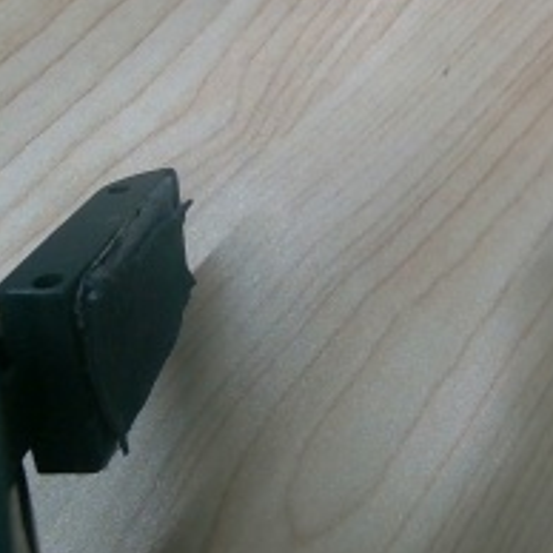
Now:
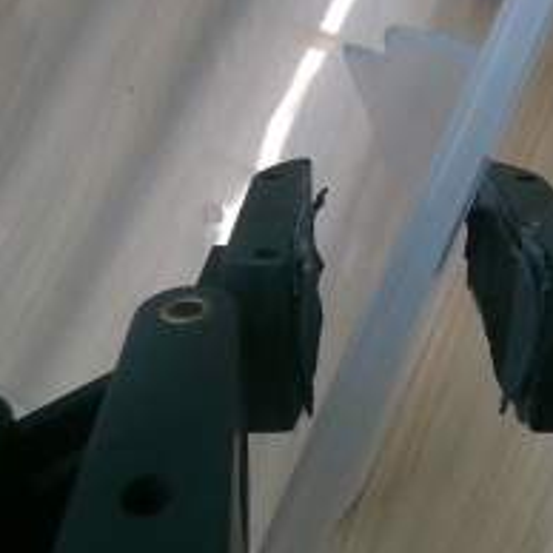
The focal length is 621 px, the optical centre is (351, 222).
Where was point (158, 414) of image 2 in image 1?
on the gripper
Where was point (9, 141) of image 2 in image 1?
out of view
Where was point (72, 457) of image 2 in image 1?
on the gripper
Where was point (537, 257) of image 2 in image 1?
on the gripper
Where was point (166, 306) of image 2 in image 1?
on the gripper
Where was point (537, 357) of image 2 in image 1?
on the gripper
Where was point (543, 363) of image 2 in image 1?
on the gripper
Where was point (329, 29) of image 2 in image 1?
out of view
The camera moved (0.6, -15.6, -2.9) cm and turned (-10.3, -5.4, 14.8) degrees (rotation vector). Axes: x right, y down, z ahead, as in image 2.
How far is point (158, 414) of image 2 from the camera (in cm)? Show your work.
In image 1: it moves with the camera, so can't triangulate
Depth by eye ≈ 5.6 cm
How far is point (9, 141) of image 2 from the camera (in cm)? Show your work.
In image 1: out of view, so can't triangulate
Depth by eye ≈ 19.7 cm
